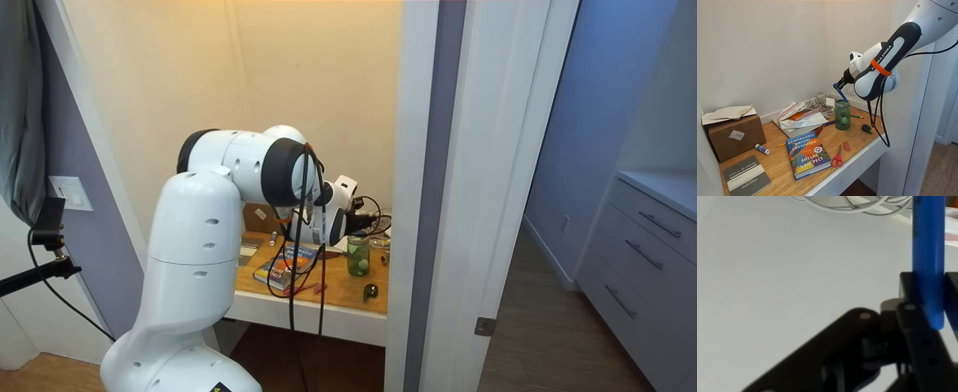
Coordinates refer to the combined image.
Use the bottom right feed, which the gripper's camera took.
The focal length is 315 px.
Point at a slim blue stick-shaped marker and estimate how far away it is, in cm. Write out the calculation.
Position in the image: (927, 216)
Edge pixels: (913, 214), (945, 215)
Span in the image = √((945 - 913)² + (215 - 214)²) = 32 px
Physical span ≈ 1.6 cm
Depth = focal length · physical span / span in the image = 315 · 1.6 / 32 = 15.8 cm
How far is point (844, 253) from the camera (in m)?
0.554
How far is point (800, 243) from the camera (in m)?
0.546
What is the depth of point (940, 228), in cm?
15.8
